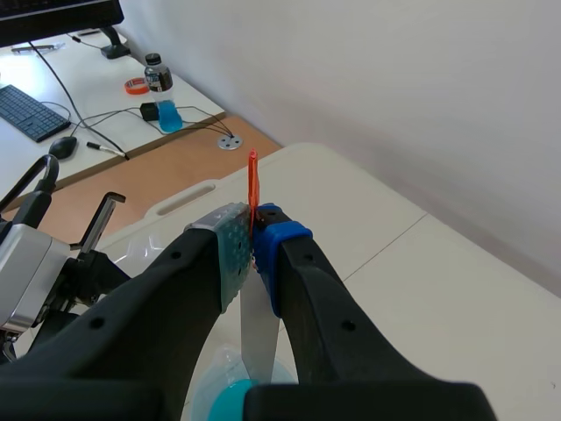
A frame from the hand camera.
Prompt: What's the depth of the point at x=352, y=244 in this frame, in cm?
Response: 49.3 centimeters

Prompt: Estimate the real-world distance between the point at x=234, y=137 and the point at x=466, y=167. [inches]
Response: 26.2 inches

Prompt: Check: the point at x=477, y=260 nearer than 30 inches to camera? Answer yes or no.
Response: yes

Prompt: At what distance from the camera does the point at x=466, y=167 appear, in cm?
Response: 59.1 centimeters

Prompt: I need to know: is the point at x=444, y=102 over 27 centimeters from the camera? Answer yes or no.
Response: yes

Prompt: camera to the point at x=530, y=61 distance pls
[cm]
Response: 44.6 centimeters

